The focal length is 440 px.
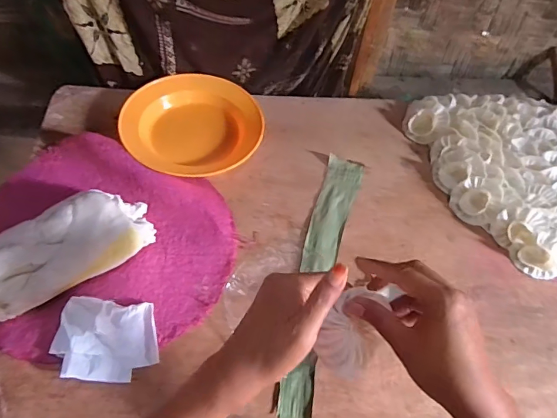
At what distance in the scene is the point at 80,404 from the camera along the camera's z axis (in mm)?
492

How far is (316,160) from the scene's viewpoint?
722 millimetres

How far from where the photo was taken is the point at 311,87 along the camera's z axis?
80.7 centimetres

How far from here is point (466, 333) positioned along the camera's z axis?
1.055ft

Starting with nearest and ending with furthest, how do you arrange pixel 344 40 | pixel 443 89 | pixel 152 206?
pixel 152 206, pixel 344 40, pixel 443 89

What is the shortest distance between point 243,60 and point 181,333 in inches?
18.70

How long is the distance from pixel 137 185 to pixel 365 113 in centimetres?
41.3

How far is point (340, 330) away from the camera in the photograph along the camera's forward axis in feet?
1.215

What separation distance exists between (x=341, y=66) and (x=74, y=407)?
2.092 ft

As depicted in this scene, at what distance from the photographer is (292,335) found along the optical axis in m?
0.319

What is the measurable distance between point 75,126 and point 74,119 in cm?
2.1

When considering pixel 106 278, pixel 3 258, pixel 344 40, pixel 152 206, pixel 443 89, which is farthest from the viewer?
pixel 443 89

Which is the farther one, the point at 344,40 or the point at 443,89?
the point at 443,89

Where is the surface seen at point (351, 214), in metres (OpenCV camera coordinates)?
(0.112, 0.008, 0.666)

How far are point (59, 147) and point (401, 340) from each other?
0.595 m

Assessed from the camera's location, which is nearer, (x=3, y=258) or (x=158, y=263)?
(x=3, y=258)

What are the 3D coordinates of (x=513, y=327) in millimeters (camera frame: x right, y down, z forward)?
(322, 163, 589)

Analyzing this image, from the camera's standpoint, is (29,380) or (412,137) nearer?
(29,380)

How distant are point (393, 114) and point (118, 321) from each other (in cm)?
57.1

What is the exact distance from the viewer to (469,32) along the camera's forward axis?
0.912m

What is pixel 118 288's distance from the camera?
0.562m

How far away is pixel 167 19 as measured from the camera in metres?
0.693

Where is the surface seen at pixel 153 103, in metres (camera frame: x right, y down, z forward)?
(-0.201, -0.170, 0.717)
